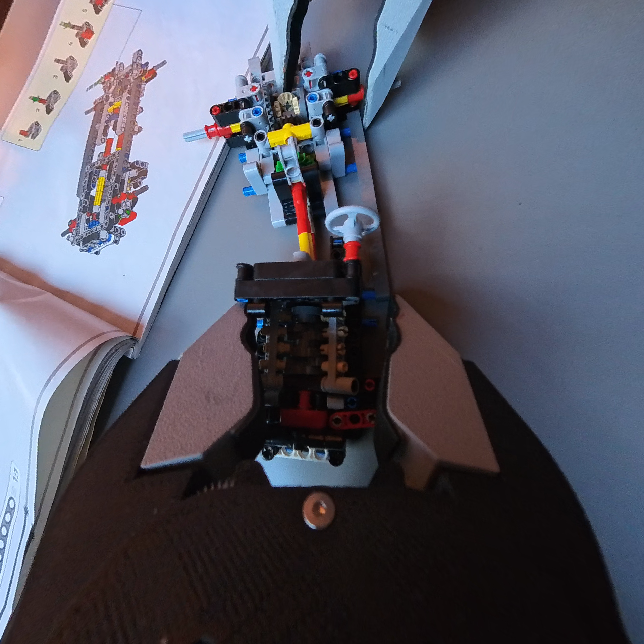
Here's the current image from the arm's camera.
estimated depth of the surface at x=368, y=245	6 inches
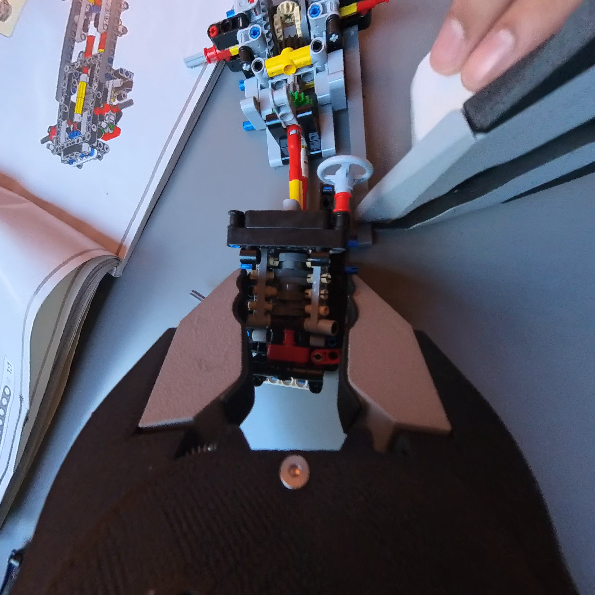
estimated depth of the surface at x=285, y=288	5 inches
